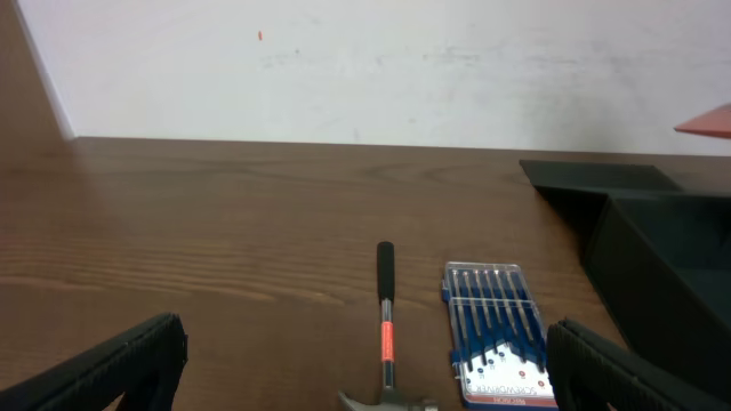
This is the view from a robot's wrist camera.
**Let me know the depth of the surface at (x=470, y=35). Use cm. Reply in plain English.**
The range from the camera to the surface at (x=470, y=35) is 51.4 centimetres.

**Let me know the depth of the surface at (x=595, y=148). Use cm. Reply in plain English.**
The range from the camera to the surface at (x=595, y=148) is 58.5 centimetres.

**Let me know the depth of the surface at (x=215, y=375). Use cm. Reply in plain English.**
The range from the camera to the surface at (x=215, y=375) is 26.7 centimetres.

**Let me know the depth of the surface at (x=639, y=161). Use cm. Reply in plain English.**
The range from the camera to the surface at (x=639, y=161) is 56.3 centimetres.

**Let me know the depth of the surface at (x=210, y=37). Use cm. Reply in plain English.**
The range from the camera to the surface at (x=210, y=37) is 54.4 centimetres.

